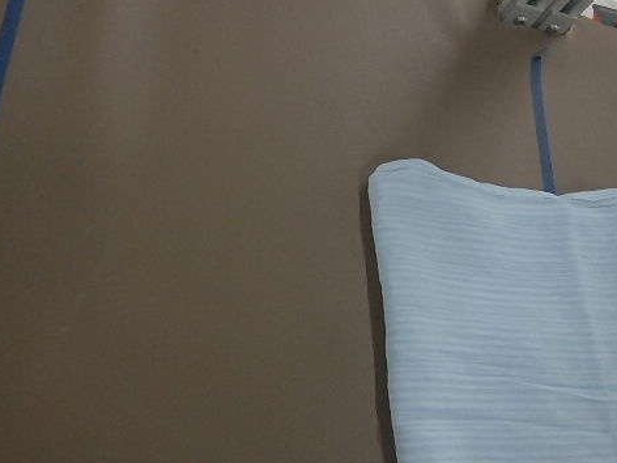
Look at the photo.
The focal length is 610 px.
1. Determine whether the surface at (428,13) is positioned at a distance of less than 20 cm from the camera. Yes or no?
no
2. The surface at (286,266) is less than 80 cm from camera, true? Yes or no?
yes
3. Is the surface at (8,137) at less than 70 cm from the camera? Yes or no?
yes
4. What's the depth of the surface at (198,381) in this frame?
Somewhere near 34.2 cm.
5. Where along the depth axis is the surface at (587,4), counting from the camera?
Around 49.8 cm.
